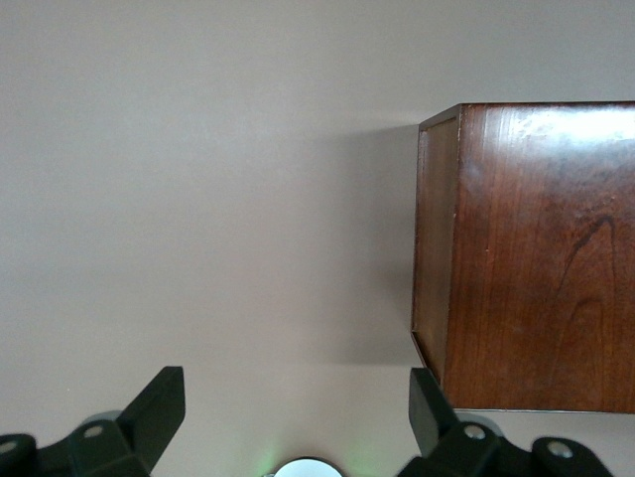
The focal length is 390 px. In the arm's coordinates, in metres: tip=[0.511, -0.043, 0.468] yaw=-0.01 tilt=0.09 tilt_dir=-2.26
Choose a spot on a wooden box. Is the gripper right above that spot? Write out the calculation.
Wooden box: pixel (523, 297)
Where the gripper would land: (331, 234)
Error right in the image ≈ 0.216 m
Error up in the image ≈ -0.043 m
Image right, in the arm's axes = (cos(yaw), sin(yaw)) = (cos(-0.01), sin(-0.01)) = (1.000, -0.010)
Image up, in the arm's axes = (-sin(yaw), cos(yaw)) = (0.010, 1.000)
Move = error right × image right + error up × image up = 0.216 × (1.000, -0.010) + (-0.043) × (0.010, 1.000) = (0.216, -0.045) m
Goal = tip + move = (0.511, -0.043) + (0.216, -0.045) = (0.727, -0.088) m
Length of the move = √(0.216² + (-0.045)²) = 0.221 m
Lined up (within 0.02 m)? 0.221 ≥ 0.02, so no
